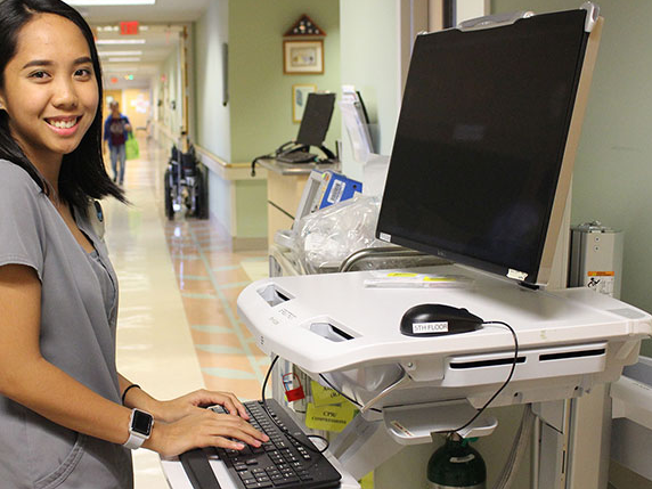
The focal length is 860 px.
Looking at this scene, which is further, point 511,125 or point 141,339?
point 141,339

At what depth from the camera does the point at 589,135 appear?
2.06m

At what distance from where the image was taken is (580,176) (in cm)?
210

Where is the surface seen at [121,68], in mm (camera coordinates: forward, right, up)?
(27904, -6694, 5746)

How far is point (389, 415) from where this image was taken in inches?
54.3

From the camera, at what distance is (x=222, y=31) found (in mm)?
9227

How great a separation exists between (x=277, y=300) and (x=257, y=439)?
26 cm

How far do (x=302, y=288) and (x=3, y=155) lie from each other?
0.57 meters

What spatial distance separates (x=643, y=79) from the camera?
185 cm

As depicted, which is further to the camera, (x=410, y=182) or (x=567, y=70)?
(x=410, y=182)

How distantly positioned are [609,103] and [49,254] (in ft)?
4.20

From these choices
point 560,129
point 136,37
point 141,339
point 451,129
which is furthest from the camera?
point 136,37

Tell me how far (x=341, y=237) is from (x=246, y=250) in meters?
6.82

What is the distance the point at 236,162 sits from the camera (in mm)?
8973

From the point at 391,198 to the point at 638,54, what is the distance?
611 mm

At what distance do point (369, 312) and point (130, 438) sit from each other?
0.44m

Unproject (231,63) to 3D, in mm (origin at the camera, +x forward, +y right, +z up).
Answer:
(8683, -952, 1834)

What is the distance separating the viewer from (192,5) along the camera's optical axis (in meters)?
10.6

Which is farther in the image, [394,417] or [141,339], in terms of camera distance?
[141,339]

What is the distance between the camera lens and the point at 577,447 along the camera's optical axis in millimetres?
1576

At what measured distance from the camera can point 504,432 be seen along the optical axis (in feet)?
7.54

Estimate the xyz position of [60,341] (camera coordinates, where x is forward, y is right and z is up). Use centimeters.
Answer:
(138, -43, -16)

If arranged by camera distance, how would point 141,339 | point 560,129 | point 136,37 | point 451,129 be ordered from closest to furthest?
point 560,129 < point 451,129 < point 141,339 < point 136,37
